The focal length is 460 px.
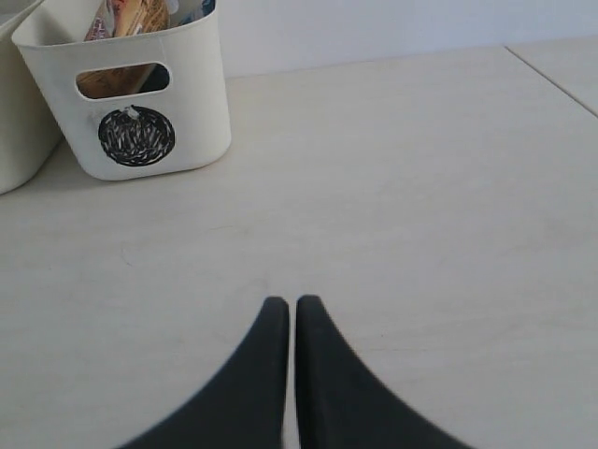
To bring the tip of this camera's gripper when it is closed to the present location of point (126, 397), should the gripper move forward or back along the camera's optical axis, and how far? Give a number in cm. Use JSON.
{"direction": "forward", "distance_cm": 16.3}

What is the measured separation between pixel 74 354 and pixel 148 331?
0.048 metres

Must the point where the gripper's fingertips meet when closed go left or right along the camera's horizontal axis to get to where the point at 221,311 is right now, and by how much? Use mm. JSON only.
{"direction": "left", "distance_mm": 53}

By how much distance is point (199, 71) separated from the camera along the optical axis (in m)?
0.413

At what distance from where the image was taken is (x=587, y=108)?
20.34 inches

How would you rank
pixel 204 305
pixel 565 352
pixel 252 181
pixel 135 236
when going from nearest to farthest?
pixel 565 352, pixel 204 305, pixel 135 236, pixel 252 181

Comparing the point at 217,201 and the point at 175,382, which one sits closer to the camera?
the point at 175,382

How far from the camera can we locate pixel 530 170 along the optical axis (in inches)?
17.04

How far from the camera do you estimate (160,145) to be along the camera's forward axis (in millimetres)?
445

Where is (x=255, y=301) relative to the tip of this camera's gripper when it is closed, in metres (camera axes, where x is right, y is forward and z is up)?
(-0.030, 0.213, -0.038)

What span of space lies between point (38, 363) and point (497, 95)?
0.534 metres

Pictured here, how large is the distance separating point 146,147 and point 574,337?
37.8 cm

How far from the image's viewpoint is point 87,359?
307 millimetres

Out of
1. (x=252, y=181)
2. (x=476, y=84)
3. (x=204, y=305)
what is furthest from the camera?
(x=476, y=84)

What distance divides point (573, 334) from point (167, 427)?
11.97 inches

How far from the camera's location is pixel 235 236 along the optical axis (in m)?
0.391

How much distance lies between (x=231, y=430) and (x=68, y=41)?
0.560 metres

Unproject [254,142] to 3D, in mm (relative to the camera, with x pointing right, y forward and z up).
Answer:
(-48, 512, 69)

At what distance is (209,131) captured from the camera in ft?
1.495

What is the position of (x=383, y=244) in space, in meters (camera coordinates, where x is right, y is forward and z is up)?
(0.069, 0.369, -0.032)

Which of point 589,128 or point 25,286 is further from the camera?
point 589,128

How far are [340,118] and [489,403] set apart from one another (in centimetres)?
35.5

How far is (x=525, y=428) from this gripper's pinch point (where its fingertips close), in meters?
0.200

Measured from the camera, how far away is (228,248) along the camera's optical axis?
38.1 centimetres

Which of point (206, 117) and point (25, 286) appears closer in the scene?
point (25, 286)

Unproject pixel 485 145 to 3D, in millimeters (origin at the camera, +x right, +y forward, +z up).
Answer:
(191, 471, 61)

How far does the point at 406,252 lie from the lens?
36.1 centimetres
